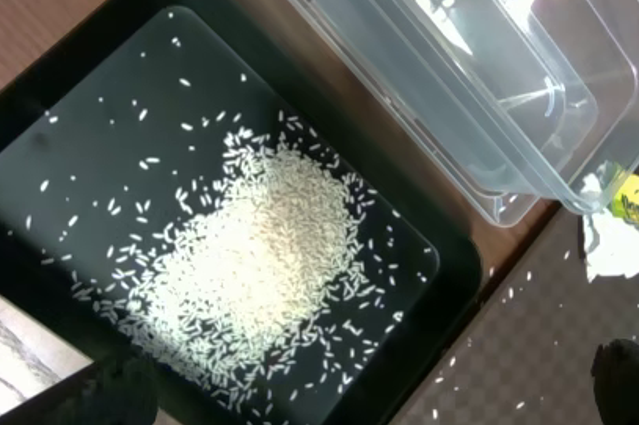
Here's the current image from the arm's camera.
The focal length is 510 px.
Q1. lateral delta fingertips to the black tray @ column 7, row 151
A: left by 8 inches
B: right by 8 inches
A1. A: left by 8 inches

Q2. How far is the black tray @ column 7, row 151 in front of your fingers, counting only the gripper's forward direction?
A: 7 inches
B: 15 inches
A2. A: 7 inches

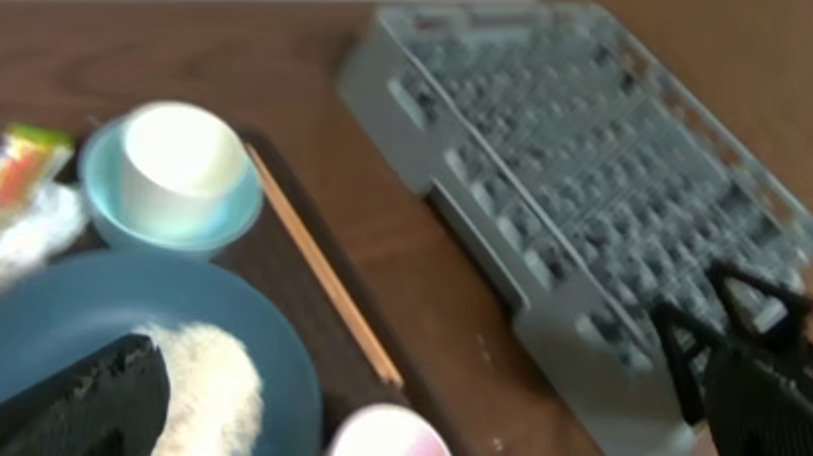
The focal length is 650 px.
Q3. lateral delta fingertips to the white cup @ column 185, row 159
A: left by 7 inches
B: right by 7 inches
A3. A: left by 7 inches

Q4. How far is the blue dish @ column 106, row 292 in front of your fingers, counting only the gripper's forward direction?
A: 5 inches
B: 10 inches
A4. B: 10 inches

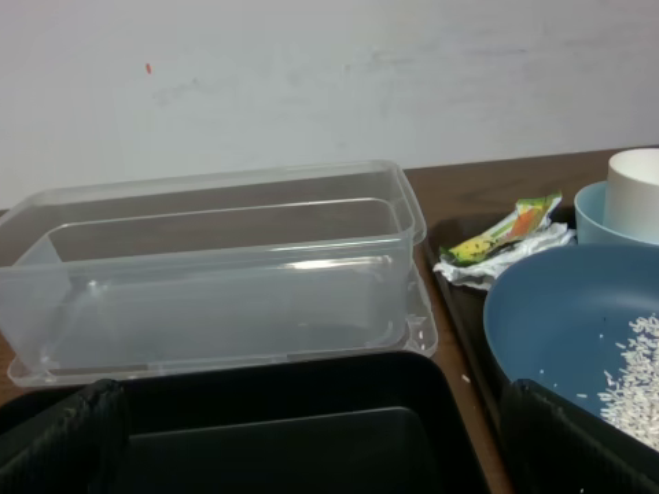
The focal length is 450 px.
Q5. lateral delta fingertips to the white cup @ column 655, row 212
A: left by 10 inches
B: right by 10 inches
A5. B: right by 10 inches

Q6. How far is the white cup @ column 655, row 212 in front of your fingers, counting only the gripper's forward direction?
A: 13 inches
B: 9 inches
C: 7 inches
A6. B: 9 inches

